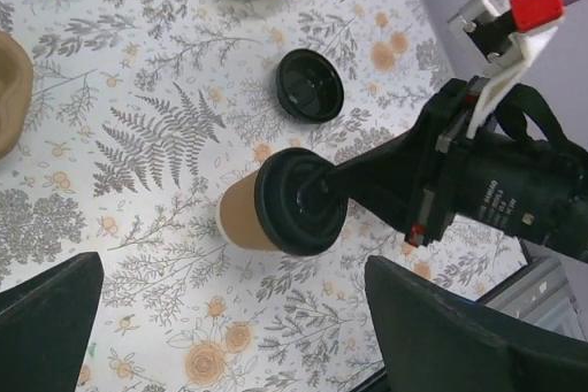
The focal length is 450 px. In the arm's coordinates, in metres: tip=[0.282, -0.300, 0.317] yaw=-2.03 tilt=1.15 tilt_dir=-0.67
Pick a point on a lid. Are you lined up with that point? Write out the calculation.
Lid: pixel (310, 91)
Where the gripper would land, going straight down: (99, 294)
Gap right in the picture ≈ 0.219 m
Gap up in the picture ≈ 0.239 m
Picture right, in the arm's axes = (cos(yaw), sin(yaw)) = (cos(-2.03), sin(-2.03)) = (-0.443, -0.896)
Picture up, in the arm's axes = (-sin(yaw), cos(yaw)) = (0.896, -0.443)
Move = gap right × picture right + gap up × picture up = 0.219 × (-0.443, -0.896) + 0.239 × (0.896, -0.443) = (0.117, -0.302) m
Target = tip + move = (0.282, -0.300) + (0.117, -0.302) = (0.399, -0.602) m
Distance to move = √(0.117² + (-0.302)²) = 0.324 m
Lined up (within 0.02 m)? 0.324 ≥ 0.02, so no
